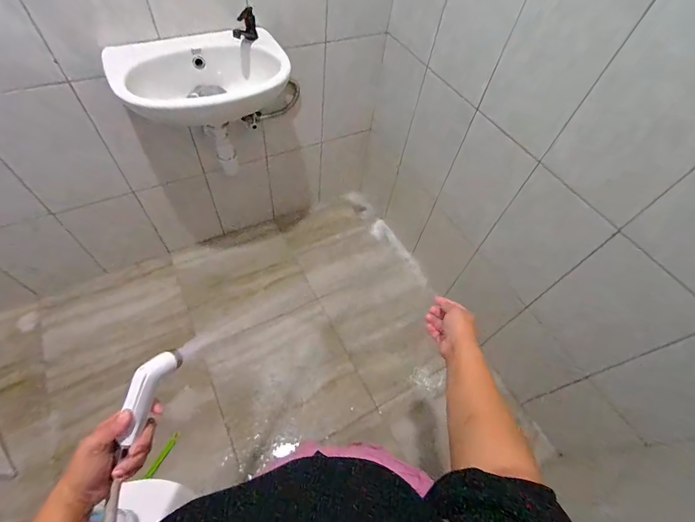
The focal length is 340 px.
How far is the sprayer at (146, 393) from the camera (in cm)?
41.8
